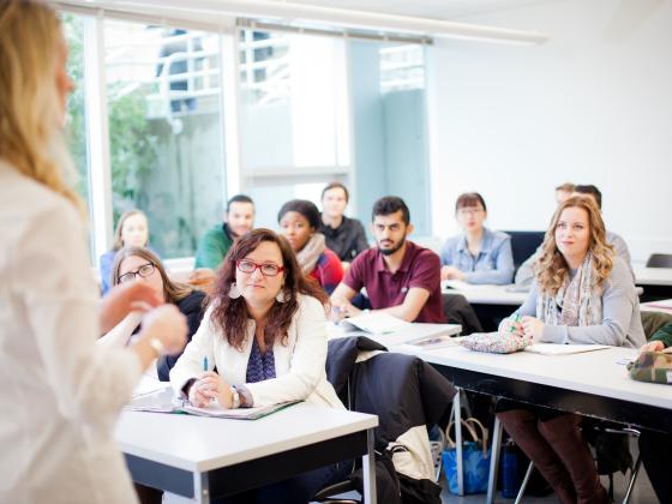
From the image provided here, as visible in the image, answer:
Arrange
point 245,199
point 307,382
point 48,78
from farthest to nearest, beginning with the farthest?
point 245,199 > point 307,382 > point 48,78

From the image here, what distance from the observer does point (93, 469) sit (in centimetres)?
158

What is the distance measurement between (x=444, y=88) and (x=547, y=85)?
3.91ft

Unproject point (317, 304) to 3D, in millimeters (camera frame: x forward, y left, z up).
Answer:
(3397, 66, -185)

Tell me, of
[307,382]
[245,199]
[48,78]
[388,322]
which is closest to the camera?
[48,78]

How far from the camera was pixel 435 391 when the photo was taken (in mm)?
3360

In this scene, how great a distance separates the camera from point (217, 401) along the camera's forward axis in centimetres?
295

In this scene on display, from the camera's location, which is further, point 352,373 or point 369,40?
point 369,40

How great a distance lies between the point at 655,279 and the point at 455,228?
3791 mm

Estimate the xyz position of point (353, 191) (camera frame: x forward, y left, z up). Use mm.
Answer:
(9226, -168, 585)

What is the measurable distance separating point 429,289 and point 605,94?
13.6ft

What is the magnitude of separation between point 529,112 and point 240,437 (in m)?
6.86

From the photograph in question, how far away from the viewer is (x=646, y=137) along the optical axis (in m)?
8.06

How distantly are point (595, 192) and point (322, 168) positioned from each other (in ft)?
10.3

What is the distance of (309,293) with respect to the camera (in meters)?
3.45

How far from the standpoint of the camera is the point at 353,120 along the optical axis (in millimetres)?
9242

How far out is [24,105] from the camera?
1.53m

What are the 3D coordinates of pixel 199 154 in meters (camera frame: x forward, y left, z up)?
(8.04, 1.14, 0.82)

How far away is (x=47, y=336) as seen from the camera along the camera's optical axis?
4.85 ft

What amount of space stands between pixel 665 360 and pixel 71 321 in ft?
7.24

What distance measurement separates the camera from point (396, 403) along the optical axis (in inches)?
131

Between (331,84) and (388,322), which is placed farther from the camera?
(331,84)

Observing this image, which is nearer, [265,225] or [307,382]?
[307,382]
